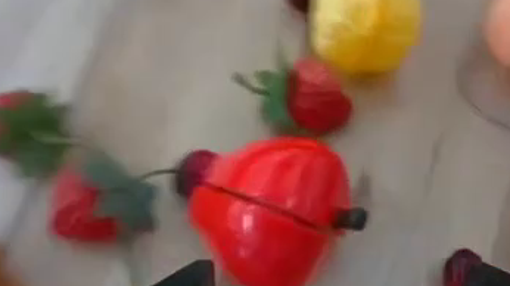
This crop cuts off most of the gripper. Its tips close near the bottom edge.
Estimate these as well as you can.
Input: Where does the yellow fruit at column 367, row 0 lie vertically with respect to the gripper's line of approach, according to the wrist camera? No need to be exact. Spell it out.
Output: six centimetres up
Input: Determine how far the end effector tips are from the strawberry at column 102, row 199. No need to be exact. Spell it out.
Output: eleven centimetres
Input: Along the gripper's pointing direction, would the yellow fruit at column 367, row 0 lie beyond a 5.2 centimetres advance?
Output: yep
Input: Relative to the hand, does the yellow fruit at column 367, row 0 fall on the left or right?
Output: right
